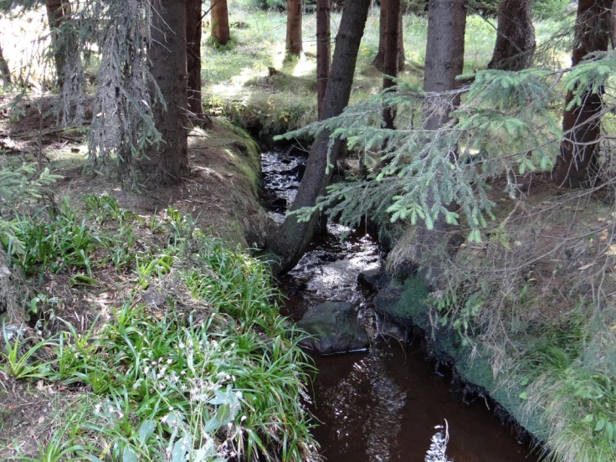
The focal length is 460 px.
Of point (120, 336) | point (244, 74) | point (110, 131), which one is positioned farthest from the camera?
point (244, 74)

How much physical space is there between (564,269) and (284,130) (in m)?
7.24

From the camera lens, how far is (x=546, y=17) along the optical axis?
10.7 meters

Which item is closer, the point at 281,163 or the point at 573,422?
the point at 573,422

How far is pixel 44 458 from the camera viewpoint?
102 inches

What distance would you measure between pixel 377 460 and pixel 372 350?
1.67 meters

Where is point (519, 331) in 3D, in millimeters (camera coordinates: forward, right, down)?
(4508, 2070, 979)

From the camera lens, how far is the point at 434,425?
453 centimetres

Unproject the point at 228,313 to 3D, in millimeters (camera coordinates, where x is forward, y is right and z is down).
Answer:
(4306, -736, 768)

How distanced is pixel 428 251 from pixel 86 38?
4.25 meters

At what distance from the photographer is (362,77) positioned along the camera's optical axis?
12685 mm

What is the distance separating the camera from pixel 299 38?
574 inches

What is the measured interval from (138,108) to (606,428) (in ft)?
16.5

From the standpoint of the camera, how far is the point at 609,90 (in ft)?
20.2

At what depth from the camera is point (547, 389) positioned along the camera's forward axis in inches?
158

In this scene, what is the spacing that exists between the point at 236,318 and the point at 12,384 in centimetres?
182

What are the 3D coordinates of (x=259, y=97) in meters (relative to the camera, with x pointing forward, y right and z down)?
(11.50, -1.22, -3.32)

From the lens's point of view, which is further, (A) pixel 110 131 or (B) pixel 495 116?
(A) pixel 110 131

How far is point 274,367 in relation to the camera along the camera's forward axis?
12.2ft

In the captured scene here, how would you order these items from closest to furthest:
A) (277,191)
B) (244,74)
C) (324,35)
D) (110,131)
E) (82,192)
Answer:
(110,131)
(82,192)
(324,35)
(277,191)
(244,74)

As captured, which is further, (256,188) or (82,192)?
(256,188)

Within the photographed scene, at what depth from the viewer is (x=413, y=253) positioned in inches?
224

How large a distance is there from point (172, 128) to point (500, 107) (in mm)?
4130
